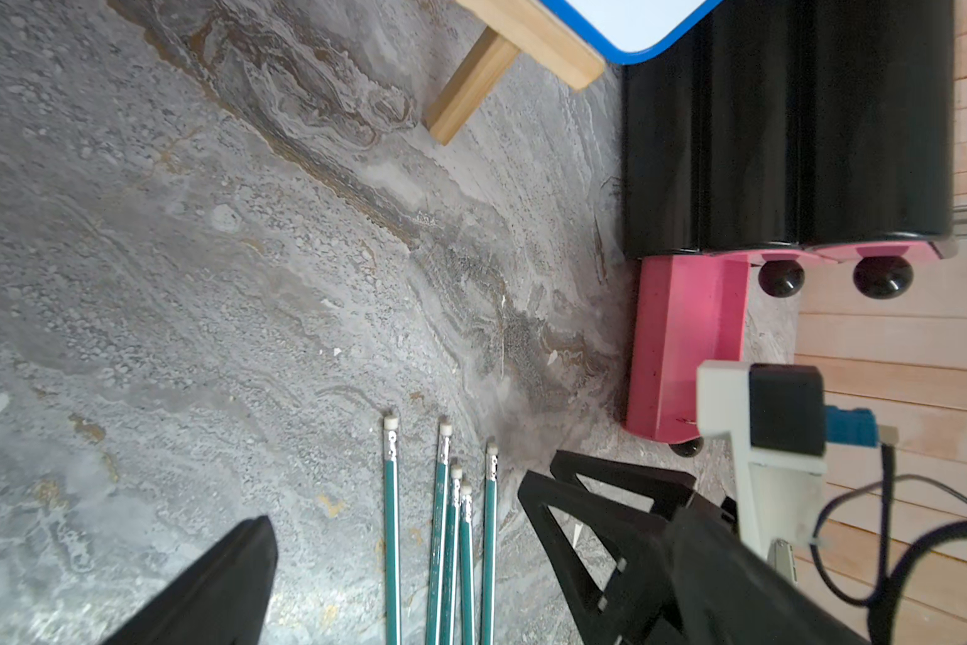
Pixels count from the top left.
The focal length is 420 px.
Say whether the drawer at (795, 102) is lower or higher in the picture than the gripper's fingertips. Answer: higher
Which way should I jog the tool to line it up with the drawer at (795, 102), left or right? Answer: right
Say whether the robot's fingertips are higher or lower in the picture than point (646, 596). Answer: higher
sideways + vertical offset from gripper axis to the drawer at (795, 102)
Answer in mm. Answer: right by 202, up by 67
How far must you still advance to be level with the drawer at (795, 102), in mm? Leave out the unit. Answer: 222
